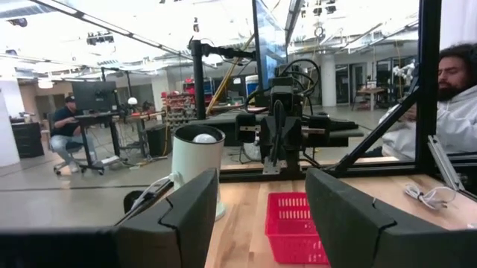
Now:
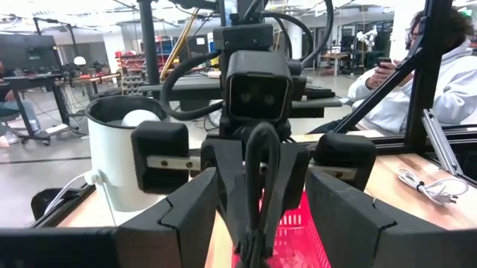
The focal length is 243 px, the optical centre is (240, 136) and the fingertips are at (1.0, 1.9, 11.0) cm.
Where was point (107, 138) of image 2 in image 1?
[186, 152]
